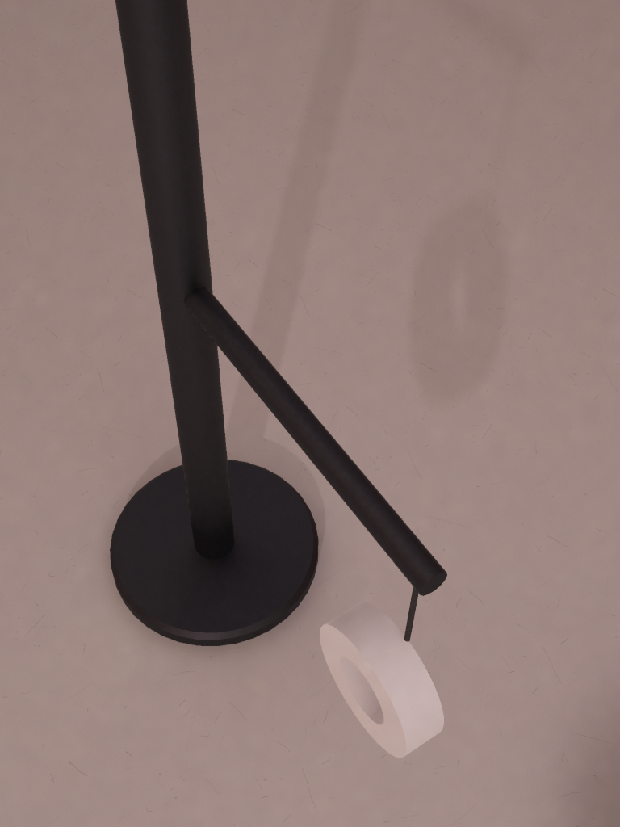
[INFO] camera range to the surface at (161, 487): 680 mm
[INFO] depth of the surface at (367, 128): 913 mm
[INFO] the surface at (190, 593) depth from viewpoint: 636 mm
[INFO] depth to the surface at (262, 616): 628 mm
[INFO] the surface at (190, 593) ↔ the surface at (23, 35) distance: 595 mm
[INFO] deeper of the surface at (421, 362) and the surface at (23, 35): The surface at (23, 35)
